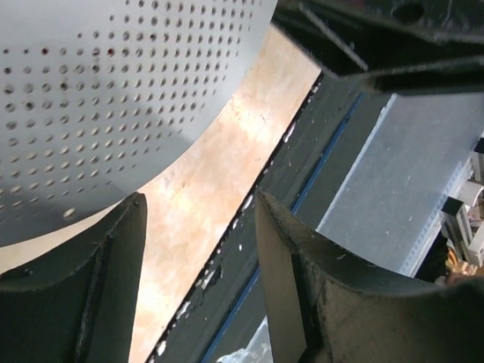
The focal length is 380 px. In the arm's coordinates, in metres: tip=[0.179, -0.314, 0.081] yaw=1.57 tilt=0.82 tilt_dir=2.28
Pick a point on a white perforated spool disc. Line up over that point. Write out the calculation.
White perforated spool disc: at (25, 83)
Spot straight below the gripper: (192, 196)
Gap right in the image: about -0.058 m
Gap up in the image: about 0.054 m
Image right, in the arm's axes = (cos(yaw), sin(yaw)) = (cos(1.57), sin(1.57)) = (0.001, 1.000)
Image up, in the arm's axes = (-sin(yaw), cos(yaw)) = (-1.000, 0.001)
Move = gap right * image right + gap up * image up = -0.058 * (0.001, 1.000) + 0.054 * (-1.000, 0.001) = (-0.054, -0.058) m
Goal = tip + move = (0.179, -0.314) + (-0.054, -0.058) = (0.125, -0.372) m
Distance to move = sqrt((-0.054)^2 + (-0.058)^2) = 0.079 m
Lined up before the move (within 0.02 m)? 0.079 >= 0.02, so no
